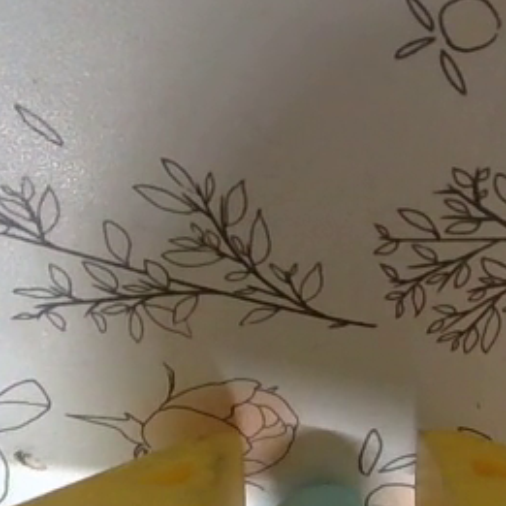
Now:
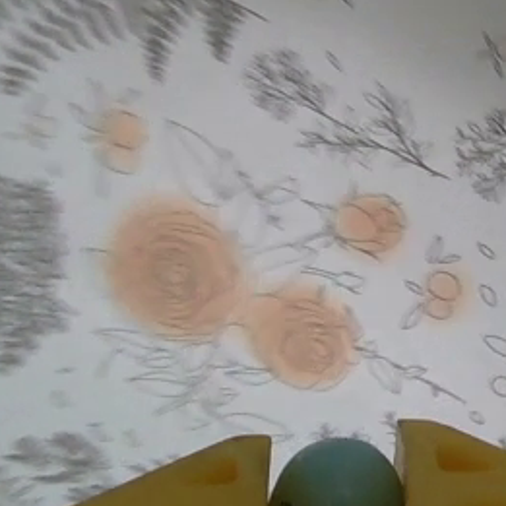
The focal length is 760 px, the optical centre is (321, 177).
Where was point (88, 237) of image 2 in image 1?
out of view
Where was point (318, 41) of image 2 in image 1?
out of view
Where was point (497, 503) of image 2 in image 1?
on the gripper
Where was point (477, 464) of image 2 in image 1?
on the gripper
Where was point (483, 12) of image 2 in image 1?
out of view
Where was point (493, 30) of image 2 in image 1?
out of view
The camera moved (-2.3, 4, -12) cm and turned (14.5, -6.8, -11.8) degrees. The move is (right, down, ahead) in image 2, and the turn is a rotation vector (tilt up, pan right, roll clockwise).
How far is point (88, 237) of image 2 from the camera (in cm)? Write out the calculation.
Same point in image 1: out of view, so can't triangulate
Estimated depth ~ 21.9 cm
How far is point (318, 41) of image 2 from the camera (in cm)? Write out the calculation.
Same point in image 1: out of view, so can't triangulate
Estimated depth ~ 19.9 cm
